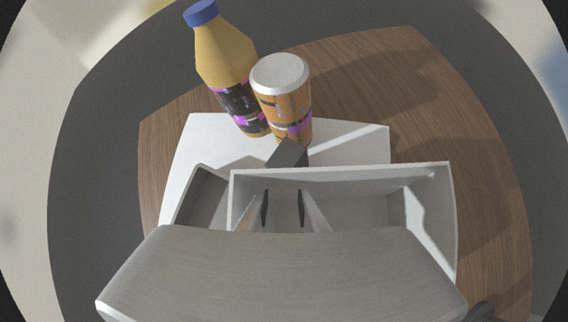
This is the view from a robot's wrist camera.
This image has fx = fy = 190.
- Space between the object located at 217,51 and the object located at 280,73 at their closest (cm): 0.7
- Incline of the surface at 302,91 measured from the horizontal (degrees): 90
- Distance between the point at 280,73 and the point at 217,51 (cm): 5.9
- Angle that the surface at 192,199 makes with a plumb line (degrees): 0
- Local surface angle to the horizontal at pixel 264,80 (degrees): 0
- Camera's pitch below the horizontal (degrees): 69
